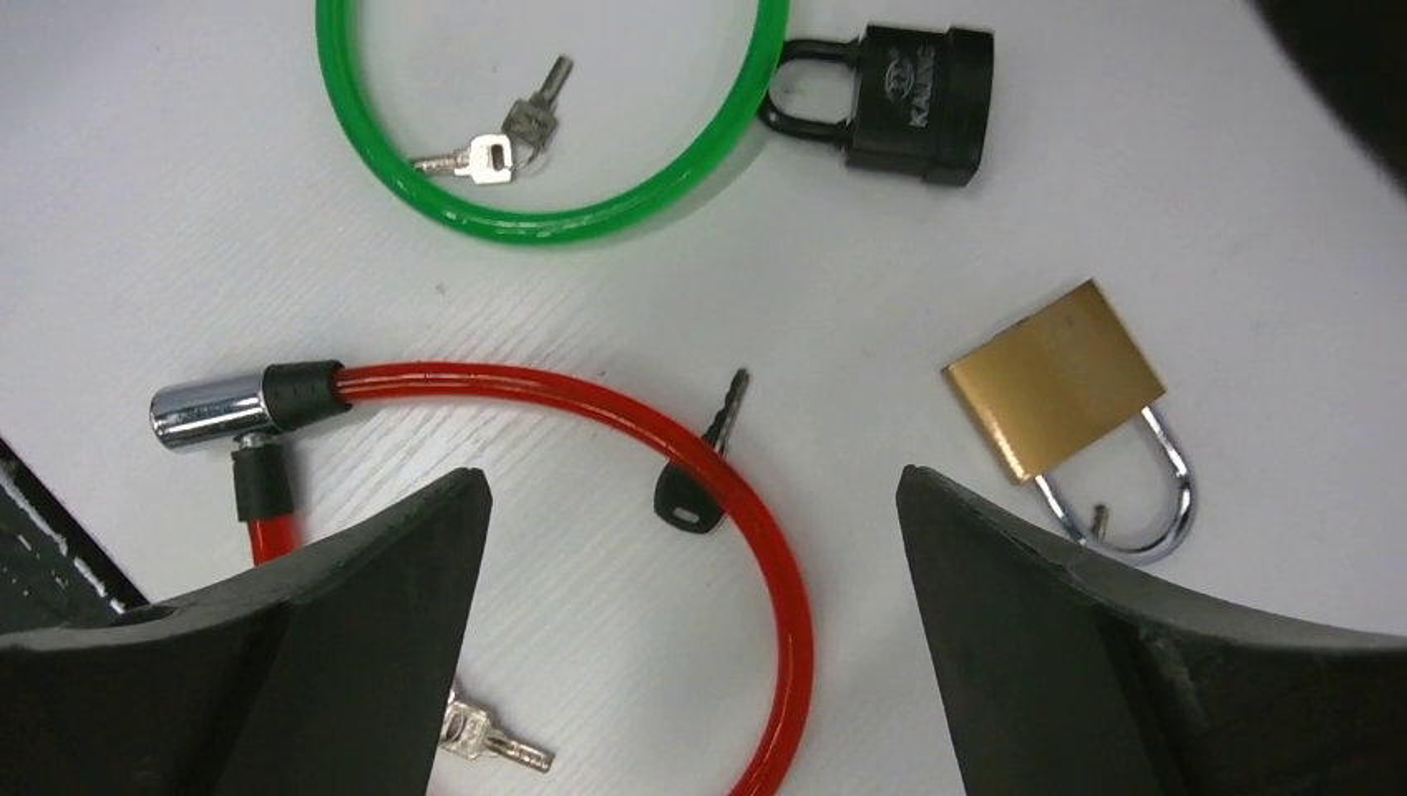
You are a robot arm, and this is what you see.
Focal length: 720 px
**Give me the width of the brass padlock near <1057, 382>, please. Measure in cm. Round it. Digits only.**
6

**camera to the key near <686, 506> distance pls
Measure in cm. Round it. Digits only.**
26

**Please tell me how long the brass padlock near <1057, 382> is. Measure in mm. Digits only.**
103

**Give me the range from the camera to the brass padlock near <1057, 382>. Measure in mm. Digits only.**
258

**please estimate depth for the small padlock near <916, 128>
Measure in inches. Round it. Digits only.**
10

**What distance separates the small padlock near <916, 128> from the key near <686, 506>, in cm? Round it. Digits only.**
16

